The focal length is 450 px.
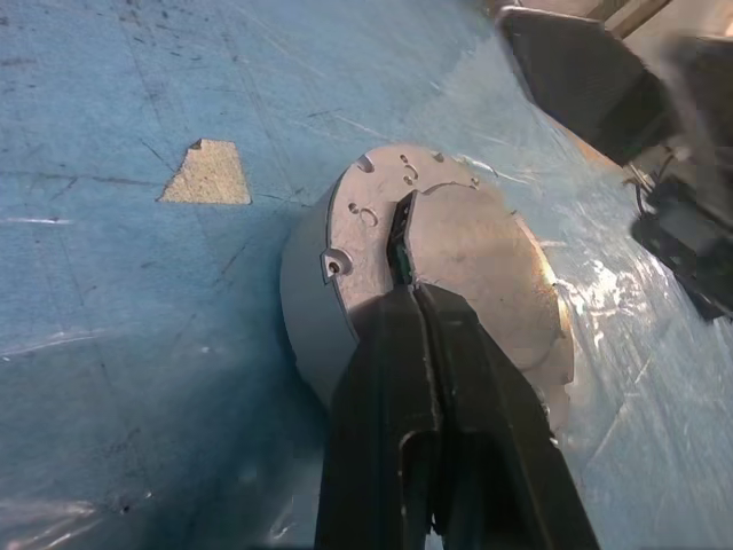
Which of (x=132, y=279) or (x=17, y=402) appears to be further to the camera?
(x=132, y=279)

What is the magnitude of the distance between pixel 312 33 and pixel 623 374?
0.27 m

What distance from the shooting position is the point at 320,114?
0.20 metres

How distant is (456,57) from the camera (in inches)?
15.15

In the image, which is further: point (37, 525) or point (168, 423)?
point (168, 423)

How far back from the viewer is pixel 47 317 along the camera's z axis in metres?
0.09

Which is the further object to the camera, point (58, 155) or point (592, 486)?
point (592, 486)

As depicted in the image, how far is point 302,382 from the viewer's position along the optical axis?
12.0cm

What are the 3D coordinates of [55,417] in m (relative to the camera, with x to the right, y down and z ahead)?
(-0.057, 0.026, 0.081)

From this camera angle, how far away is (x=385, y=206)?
124 mm

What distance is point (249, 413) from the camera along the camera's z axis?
106 mm

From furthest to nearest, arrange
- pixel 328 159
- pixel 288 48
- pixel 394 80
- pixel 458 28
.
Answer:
pixel 458 28 → pixel 394 80 → pixel 288 48 → pixel 328 159

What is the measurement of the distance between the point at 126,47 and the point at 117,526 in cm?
13.4

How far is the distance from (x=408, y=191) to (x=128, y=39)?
0.10 meters

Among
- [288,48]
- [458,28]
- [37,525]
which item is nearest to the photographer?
[37,525]

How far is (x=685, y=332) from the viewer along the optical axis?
437 millimetres

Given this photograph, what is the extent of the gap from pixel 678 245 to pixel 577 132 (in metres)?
0.05

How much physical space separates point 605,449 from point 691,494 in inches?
3.30

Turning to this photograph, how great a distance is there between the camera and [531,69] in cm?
13.2

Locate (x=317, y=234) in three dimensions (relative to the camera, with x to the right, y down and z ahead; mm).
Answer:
(-12, -10, 113)

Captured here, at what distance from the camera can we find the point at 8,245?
0.295 feet

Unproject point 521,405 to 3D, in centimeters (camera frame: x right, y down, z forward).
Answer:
(2.2, 1.8, 6.4)

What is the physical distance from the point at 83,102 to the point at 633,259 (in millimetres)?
484
